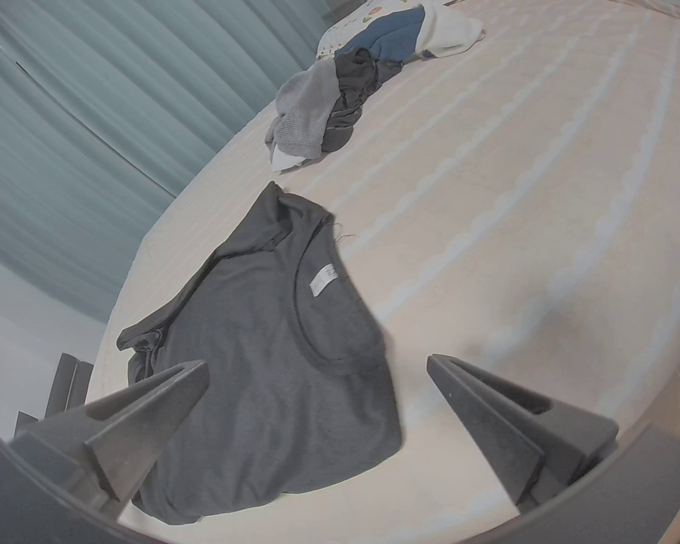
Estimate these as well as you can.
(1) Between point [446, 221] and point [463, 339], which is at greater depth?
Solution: point [446, 221]
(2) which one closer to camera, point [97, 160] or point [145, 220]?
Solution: point [97, 160]
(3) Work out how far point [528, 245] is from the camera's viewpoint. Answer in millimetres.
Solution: 150 millimetres
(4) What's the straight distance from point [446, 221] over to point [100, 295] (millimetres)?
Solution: 2581 millimetres
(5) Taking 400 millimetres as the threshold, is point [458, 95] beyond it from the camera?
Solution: no
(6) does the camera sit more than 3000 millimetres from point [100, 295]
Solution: no
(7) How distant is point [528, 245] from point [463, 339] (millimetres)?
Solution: 81 millimetres
